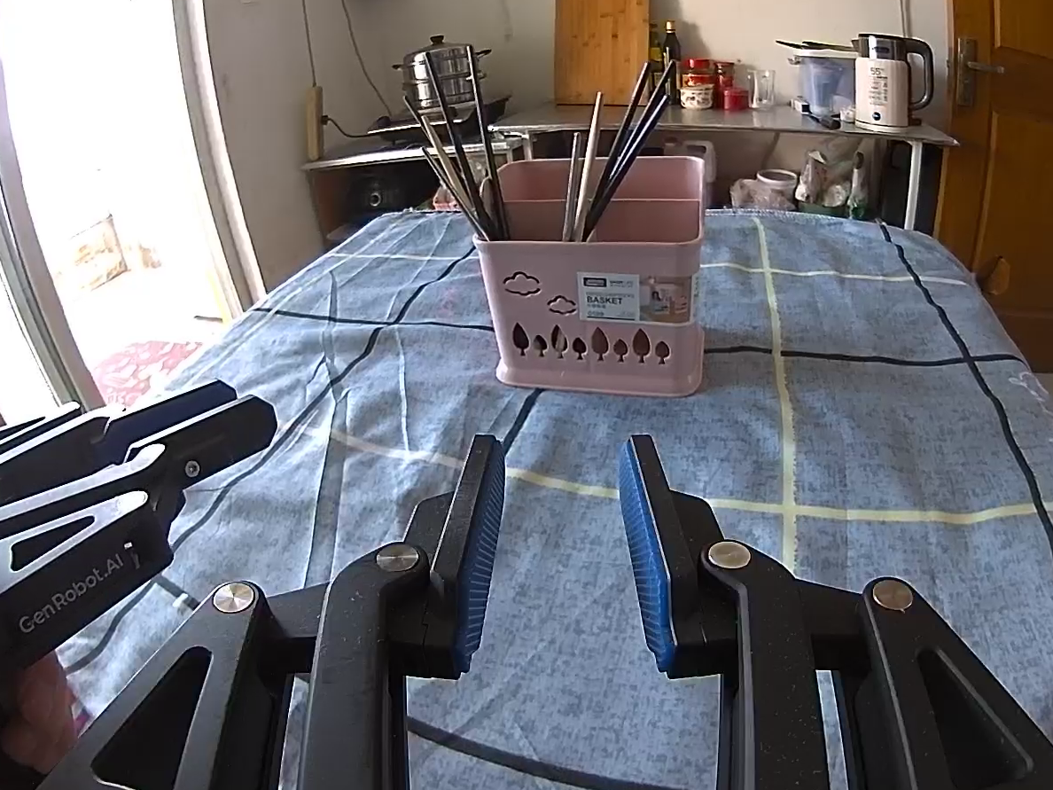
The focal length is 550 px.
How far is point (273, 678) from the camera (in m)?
0.059
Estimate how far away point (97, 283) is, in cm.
298.2
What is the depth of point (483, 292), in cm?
51.9
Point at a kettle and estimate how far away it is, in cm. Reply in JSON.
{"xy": [883, 58], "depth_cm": 101.7}
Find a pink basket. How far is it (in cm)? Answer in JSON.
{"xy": [603, 315], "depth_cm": 35.3}
